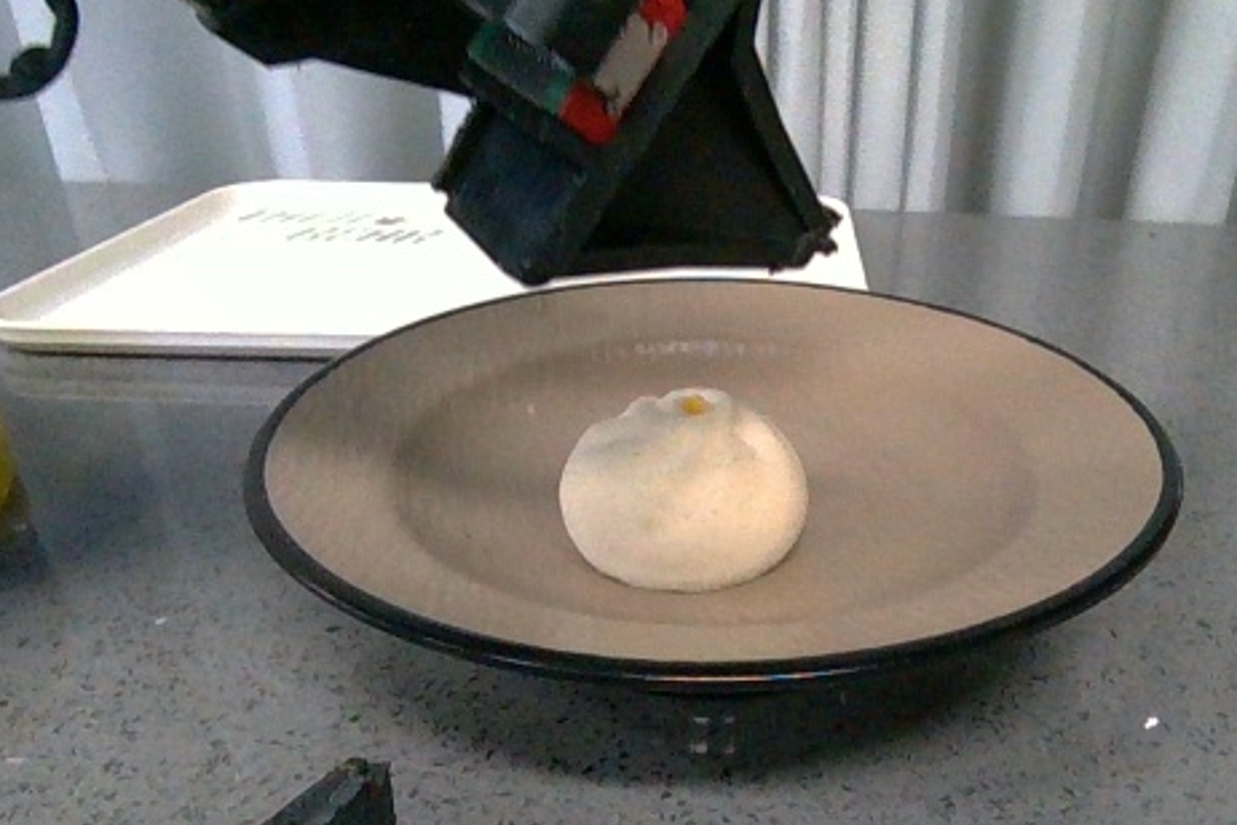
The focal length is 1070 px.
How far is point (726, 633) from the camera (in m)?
0.196
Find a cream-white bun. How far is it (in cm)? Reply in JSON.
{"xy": [681, 488], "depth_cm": 23.1}
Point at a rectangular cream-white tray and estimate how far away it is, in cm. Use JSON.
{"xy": [277, 266], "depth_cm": 54.9}
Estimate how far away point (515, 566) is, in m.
0.260
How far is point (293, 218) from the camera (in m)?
0.630
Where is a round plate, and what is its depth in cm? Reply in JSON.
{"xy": [992, 480], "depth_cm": 27.9}
